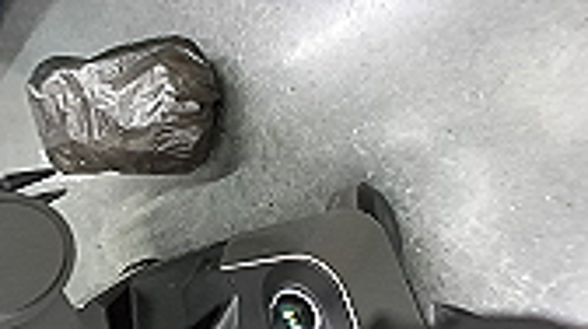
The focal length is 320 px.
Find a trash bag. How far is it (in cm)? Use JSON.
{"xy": [124, 103], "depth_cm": 54.1}
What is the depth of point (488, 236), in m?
0.469
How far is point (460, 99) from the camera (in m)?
0.465
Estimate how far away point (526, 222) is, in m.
0.444
